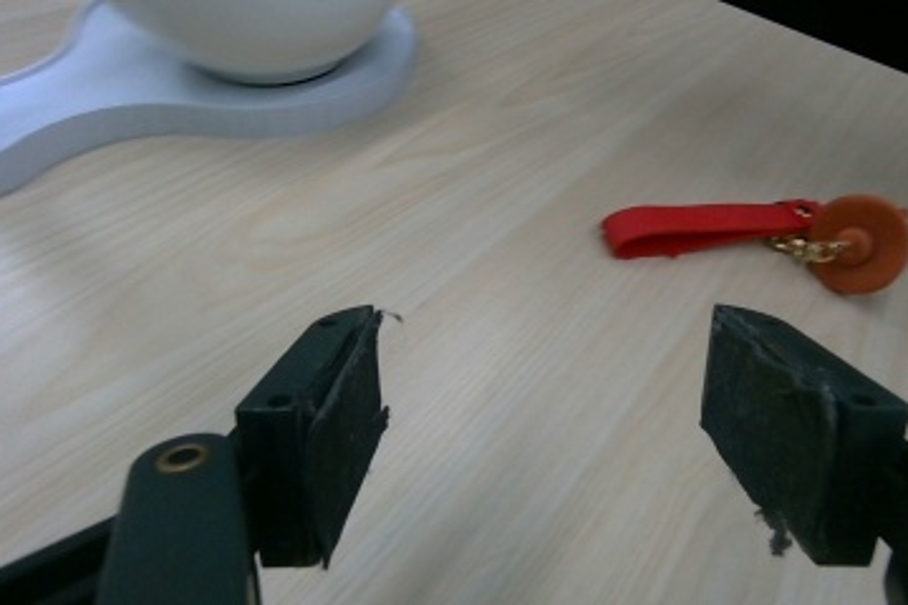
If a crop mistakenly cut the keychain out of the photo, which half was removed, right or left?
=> Right.
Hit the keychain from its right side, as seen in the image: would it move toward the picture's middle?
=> Yes.
